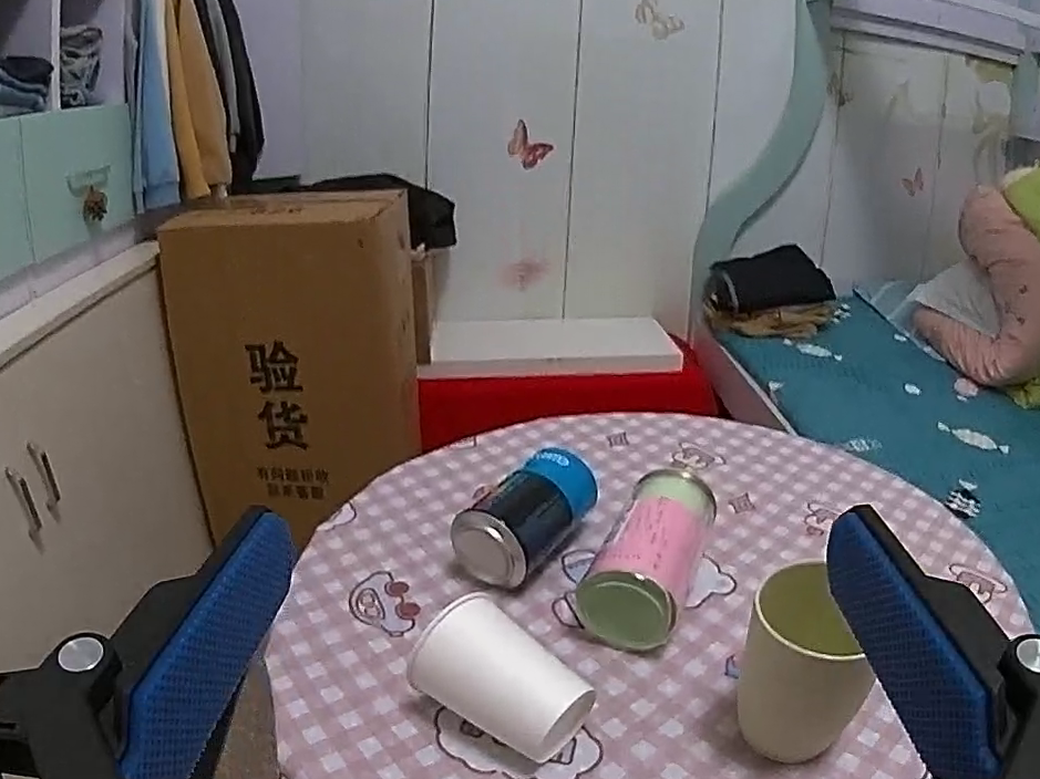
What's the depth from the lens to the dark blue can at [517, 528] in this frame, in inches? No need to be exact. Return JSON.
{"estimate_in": 17}
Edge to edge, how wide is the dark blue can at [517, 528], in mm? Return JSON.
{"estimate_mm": 63}
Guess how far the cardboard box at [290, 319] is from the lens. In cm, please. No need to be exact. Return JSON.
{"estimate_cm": 114}
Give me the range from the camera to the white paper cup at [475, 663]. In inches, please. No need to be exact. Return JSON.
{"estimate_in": 13}
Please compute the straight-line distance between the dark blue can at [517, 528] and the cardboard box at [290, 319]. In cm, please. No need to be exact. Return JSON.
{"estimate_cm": 84}
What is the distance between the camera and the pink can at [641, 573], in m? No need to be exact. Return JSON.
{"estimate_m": 0.39}
